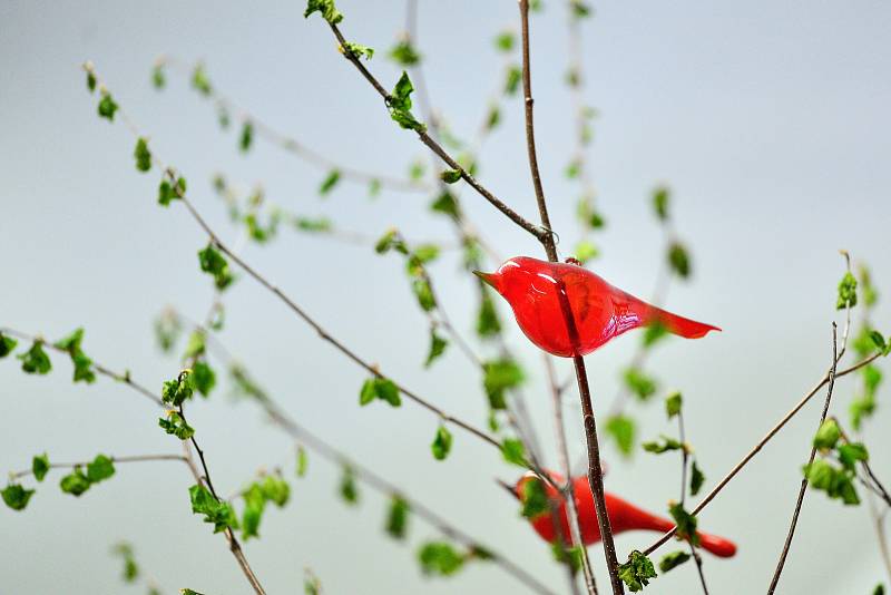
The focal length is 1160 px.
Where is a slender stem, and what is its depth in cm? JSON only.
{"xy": [761, 446], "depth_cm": 49.6}
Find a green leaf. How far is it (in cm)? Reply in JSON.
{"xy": [403, 105], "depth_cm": 48.9}
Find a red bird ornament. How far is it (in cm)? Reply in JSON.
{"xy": [584, 303], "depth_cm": 48.2}
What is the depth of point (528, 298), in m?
0.484
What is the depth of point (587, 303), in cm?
48.2
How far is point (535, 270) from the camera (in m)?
0.479
